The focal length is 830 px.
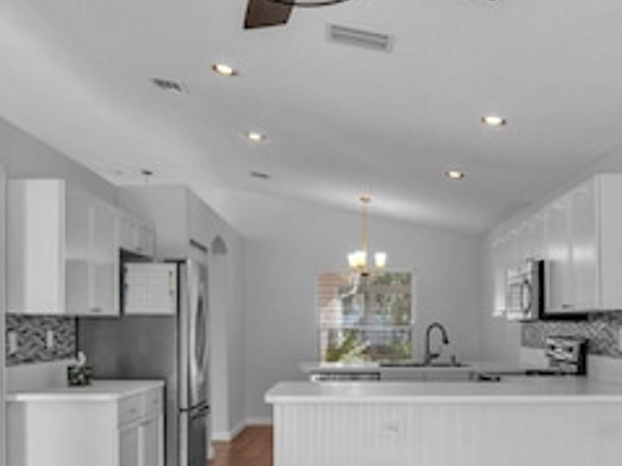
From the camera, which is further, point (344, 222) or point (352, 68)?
point (344, 222)

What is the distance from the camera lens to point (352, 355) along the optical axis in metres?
10.1

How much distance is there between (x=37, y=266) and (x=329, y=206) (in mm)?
5574

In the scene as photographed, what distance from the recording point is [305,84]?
4.44m

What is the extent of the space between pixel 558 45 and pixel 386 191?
4431mm

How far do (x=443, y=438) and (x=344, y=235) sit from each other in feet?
20.2

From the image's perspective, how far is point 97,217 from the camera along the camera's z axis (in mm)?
5222

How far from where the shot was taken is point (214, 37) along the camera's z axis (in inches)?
149

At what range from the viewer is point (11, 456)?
4553mm

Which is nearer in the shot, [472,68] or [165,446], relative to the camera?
[472,68]

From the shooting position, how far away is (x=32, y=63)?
13.4ft

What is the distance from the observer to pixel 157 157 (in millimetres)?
6642

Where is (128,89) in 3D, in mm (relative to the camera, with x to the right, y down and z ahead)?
(-970, -743, 4614)

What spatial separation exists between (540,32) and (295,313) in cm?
724

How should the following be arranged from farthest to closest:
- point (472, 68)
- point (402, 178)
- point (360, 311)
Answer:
point (360, 311) > point (402, 178) > point (472, 68)

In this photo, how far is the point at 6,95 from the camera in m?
4.49

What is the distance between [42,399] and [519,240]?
3942mm

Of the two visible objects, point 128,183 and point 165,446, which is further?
point 128,183

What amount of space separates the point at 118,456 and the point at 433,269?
6177mm

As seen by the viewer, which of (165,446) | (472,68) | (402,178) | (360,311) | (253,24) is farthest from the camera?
(360,311)

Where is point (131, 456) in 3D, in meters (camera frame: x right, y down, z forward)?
(-1.08, 1.35, 4.89)

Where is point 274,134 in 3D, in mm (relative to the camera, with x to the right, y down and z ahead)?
(-242, -649, 5801)

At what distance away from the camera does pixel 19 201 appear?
4.79 metres
